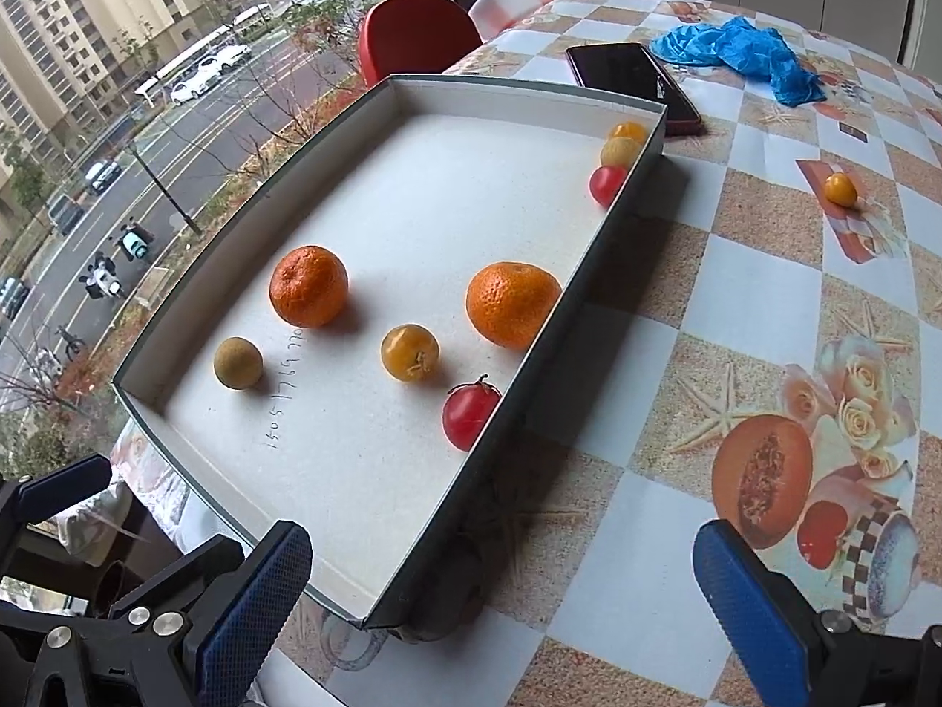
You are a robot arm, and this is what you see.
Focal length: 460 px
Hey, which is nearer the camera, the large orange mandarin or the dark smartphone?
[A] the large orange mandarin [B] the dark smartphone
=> [A]
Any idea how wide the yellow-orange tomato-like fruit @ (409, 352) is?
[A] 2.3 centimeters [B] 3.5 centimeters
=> [A]
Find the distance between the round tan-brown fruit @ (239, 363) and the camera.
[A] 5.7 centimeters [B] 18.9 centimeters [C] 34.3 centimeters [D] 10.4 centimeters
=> [B]
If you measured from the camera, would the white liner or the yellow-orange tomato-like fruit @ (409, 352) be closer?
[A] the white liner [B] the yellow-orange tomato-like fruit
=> [B]
